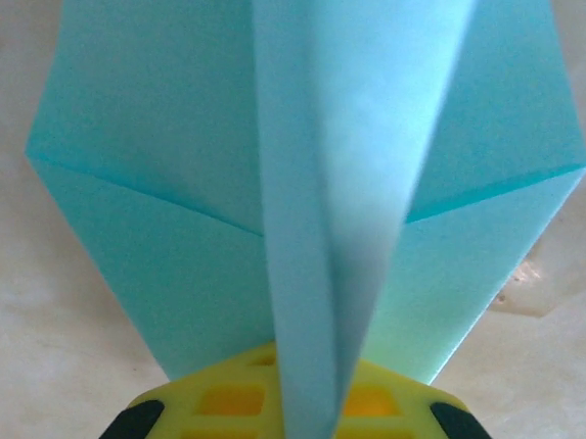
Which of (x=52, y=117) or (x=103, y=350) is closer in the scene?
(x=52, y=117)

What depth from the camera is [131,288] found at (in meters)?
0.085

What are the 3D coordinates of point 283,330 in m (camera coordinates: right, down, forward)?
(-0.002, 0.024, 0.087)

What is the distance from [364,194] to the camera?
0.260 feet

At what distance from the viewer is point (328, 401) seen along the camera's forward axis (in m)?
0.066

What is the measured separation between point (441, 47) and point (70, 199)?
0.245 ft

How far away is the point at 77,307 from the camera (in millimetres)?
92

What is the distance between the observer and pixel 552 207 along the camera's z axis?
2.99 inches

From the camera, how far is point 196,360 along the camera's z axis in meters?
0.092

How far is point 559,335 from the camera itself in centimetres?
8.8

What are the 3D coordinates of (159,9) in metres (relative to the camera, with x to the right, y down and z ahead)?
(-0.022, -0.034, 0.065)

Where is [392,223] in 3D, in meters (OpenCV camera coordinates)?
(0.020, 0.001, 0.081)

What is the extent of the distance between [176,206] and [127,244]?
14mm

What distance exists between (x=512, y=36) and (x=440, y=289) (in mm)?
48

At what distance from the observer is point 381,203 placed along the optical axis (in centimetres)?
8.0

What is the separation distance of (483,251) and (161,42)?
0.233 ft

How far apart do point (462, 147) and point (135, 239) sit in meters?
0.065

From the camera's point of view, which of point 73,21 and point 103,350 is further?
point 103,350

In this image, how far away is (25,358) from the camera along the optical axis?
3.91 inches

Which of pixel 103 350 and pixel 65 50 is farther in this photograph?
pixel 103 350
